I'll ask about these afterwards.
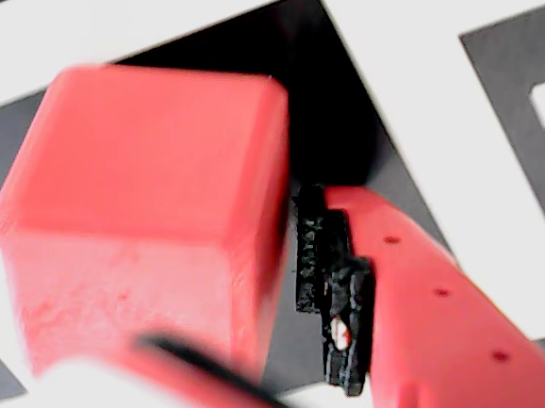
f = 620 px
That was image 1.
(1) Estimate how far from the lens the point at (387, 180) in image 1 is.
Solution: That's 13.2 centimeters.
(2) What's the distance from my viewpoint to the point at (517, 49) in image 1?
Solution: I'd say 11.2 centimeters.
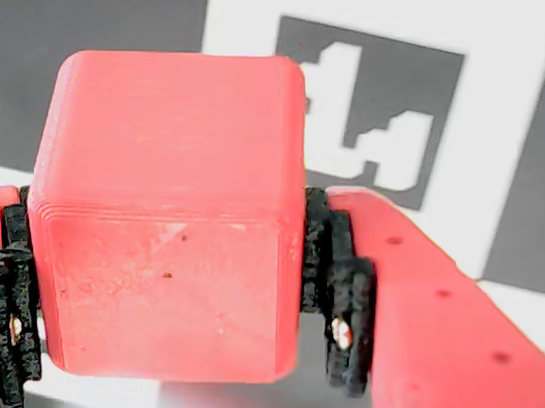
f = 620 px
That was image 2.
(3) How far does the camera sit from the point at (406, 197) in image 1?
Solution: Approximately 13.3 centimeters.
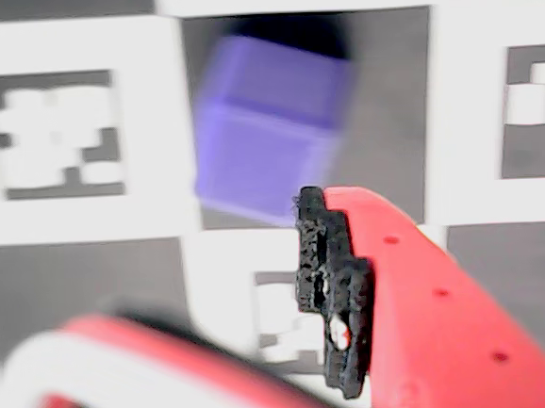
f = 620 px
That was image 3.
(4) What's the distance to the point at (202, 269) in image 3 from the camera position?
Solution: The depth is 27.2 centimeters.
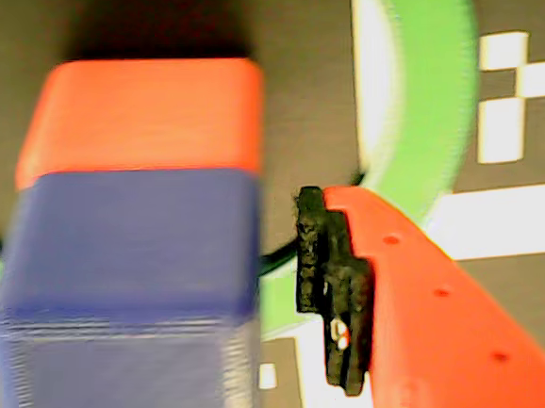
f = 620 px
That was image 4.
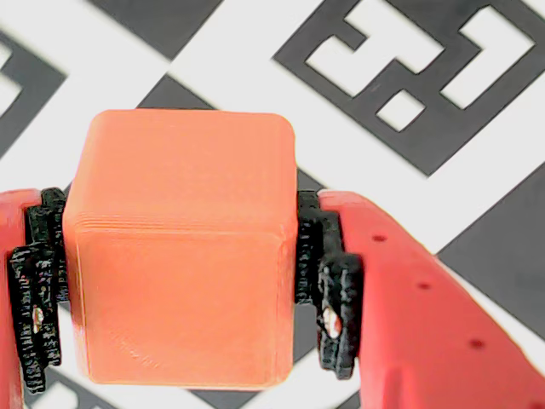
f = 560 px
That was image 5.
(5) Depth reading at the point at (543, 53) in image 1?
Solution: 11.2 centimeters from the camera.
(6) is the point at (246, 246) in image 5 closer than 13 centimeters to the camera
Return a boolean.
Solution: true
